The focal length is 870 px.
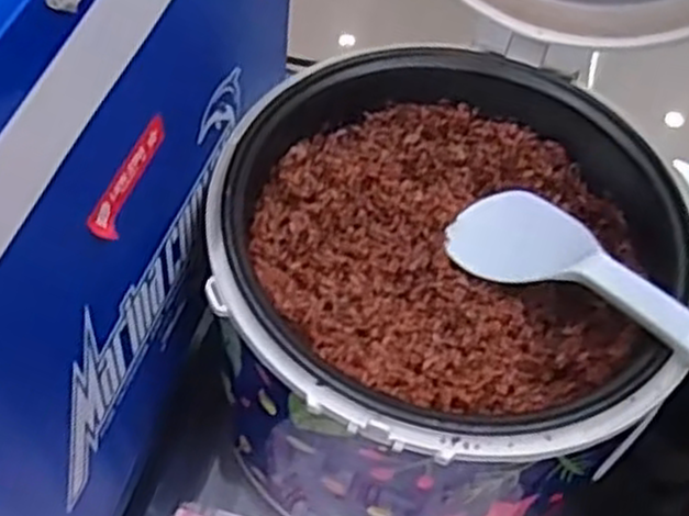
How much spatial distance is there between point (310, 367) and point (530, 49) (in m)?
0.243

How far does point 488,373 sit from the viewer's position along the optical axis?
16.80 inches

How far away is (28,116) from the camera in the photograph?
25.9cm

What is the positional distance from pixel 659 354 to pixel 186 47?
255 mm

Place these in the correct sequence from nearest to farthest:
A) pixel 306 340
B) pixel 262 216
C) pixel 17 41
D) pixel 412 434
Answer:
pixel 17 41 → pixel 412 434 → pixel 306 340 → pixel 262 216

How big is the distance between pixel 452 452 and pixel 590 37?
257 millimetres

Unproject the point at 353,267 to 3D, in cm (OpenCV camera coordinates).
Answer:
(0.5, 0.5, 48.1)

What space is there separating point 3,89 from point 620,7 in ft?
1.179

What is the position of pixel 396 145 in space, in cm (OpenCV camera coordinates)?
(3.1, -6.8, 52.7)

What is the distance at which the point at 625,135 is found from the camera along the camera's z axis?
1.576 ft

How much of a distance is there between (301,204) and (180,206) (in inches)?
2.86

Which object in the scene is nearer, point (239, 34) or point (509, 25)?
point (239, 34)

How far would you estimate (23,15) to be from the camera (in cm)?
24.3

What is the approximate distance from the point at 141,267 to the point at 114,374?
52 millimetres

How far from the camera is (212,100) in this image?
0.424 meters

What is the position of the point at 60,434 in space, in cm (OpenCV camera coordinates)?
(-11.9, 7.4, 36.4)

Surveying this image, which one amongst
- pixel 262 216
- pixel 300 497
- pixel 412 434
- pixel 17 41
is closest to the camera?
pixel 17 41

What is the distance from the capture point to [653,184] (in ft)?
1.537

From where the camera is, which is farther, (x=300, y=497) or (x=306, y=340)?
(x=300, y=497)

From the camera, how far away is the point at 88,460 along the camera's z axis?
0.397 meters

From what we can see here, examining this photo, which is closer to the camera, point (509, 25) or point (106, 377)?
point (106, 377)

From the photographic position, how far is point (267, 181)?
48.5 centimetres

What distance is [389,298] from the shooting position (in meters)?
0.485
